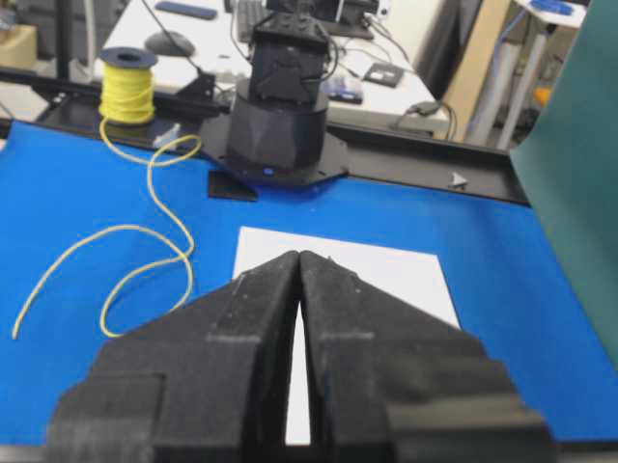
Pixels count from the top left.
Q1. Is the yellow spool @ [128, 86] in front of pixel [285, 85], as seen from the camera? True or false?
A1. false

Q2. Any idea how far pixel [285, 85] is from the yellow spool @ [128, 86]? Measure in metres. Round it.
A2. 0.25

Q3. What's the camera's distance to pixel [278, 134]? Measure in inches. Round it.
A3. 28

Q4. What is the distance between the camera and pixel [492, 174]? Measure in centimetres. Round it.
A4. 92

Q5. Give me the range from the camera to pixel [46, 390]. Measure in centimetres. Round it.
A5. 45

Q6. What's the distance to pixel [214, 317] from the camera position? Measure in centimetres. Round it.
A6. 10

